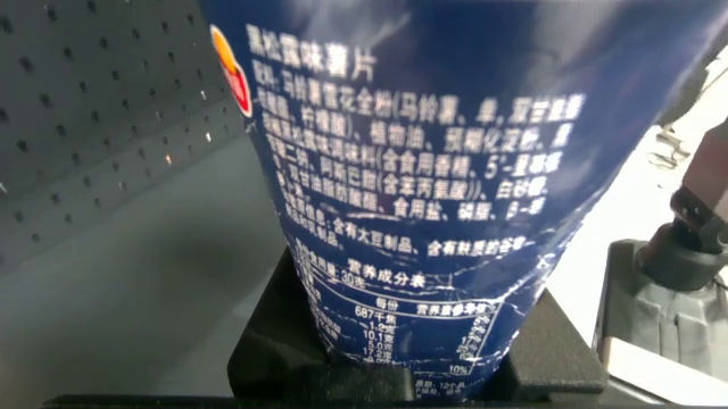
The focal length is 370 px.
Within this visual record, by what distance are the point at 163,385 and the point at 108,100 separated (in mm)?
201

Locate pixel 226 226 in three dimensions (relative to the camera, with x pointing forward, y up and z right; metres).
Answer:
(0.330, -0.016, -0.118)

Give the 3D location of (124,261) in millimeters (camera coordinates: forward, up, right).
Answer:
(285, -41, -180)

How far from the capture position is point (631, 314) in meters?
0.37

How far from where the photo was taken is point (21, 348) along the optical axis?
8.95 inches

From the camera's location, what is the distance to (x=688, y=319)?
0.37 meters

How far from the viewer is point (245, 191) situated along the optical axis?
362 mm

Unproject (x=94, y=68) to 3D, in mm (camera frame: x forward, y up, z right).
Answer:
(251, 94, -178)

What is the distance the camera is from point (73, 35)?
0.758 ft

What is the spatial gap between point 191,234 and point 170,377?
11.7cm

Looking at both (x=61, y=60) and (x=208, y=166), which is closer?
(x=61, y=60)

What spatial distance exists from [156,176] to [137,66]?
10.0 cm

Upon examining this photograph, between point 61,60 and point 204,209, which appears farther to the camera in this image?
point 204,209

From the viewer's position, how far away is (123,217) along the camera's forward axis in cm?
31.1

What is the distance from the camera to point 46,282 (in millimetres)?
261

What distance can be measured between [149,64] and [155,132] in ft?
0.19

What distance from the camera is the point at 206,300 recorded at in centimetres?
28.1

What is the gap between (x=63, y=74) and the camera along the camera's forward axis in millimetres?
236

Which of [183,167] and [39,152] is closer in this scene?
[39,152]

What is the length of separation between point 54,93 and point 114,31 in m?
0.06

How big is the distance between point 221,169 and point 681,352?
473 millimetres
